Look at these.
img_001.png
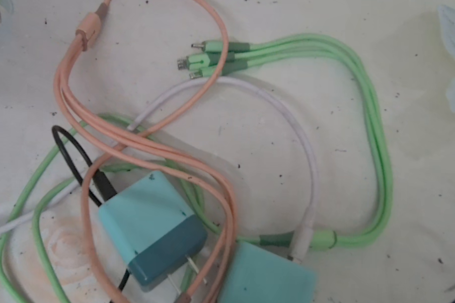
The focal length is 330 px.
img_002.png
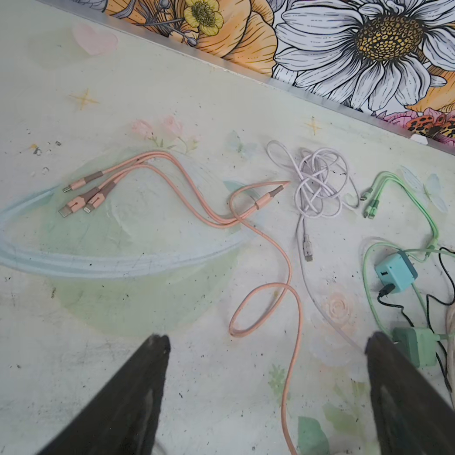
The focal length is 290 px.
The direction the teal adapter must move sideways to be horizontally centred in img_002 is left.
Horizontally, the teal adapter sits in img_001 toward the left.
